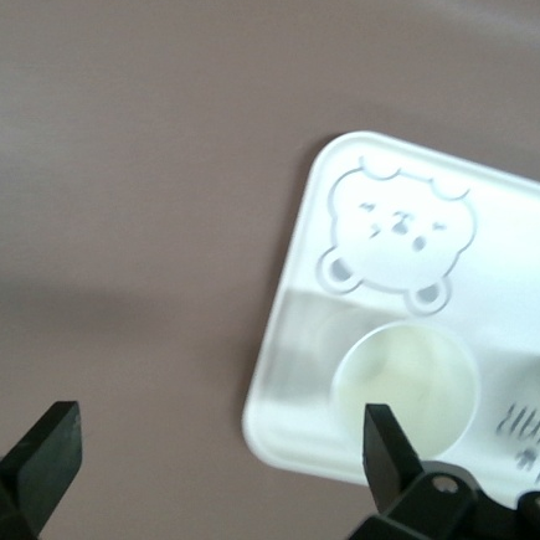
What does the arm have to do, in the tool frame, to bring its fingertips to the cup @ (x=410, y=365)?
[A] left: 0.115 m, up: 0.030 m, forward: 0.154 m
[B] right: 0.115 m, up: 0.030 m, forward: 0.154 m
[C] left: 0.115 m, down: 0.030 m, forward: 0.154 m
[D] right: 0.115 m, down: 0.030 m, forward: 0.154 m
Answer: D
